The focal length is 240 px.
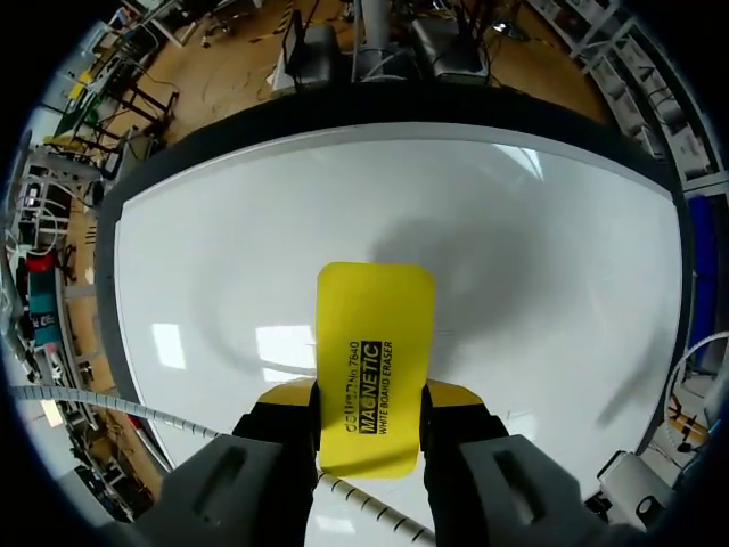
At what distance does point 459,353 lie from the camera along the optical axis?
0.521 ft

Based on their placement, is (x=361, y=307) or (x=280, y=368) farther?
(x=280, y=368)

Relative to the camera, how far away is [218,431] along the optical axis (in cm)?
17.6

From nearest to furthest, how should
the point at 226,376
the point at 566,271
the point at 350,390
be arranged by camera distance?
the point at 350,390 → the point at 566,271 → the point at 226,376

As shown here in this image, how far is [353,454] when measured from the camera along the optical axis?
86mm

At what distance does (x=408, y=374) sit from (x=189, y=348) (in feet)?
0.68

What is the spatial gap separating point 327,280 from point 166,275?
0.657 ft

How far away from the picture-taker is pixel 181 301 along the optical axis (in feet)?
0.56

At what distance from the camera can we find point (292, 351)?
0.546ft

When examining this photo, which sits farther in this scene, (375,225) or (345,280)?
(375,225)

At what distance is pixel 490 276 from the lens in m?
0.15

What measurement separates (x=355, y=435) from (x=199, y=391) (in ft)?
0.63

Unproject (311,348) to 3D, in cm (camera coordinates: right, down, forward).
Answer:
(-4.3, 5.0, 16.5)

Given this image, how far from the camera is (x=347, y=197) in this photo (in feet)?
0.52

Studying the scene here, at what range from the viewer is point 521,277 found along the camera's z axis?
0.503 ft

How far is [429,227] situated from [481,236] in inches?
1.49

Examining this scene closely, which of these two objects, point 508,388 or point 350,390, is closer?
point 350,390

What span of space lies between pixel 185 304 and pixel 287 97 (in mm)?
211

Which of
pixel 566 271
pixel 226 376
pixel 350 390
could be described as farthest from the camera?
pixel 226 376

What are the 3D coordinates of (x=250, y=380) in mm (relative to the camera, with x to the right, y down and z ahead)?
(-100, 84, 170)

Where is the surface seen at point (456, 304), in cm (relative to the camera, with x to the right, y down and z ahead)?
(5.9, 1.8, 15.7)

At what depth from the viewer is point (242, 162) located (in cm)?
16.4

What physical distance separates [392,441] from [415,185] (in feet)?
0.50
